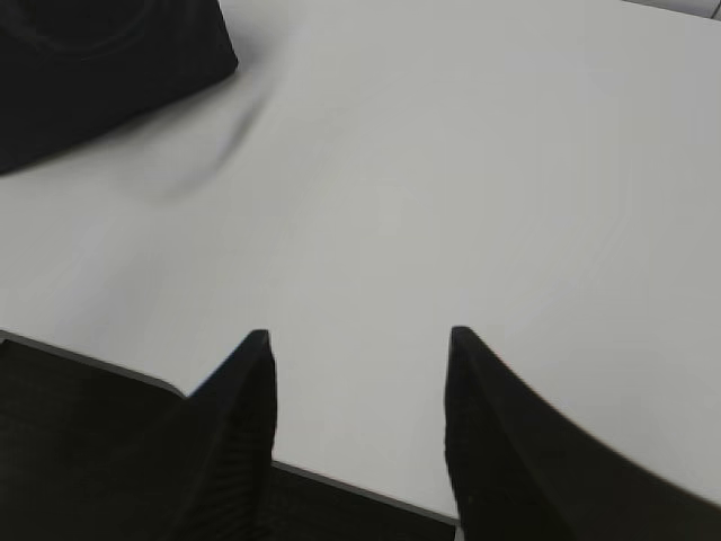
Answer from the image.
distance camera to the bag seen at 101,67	0.409 meters.
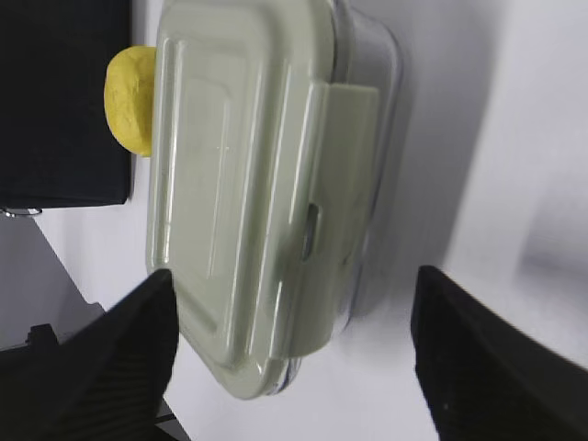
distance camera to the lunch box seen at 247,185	0.137 meters.
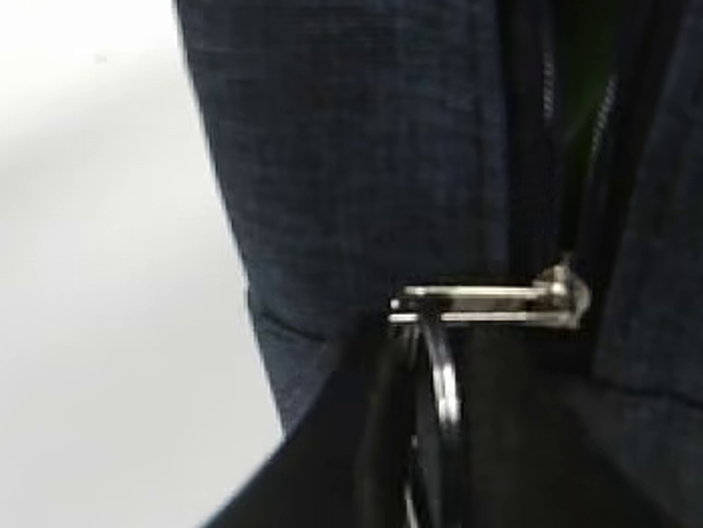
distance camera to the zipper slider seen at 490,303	0.114 meters.
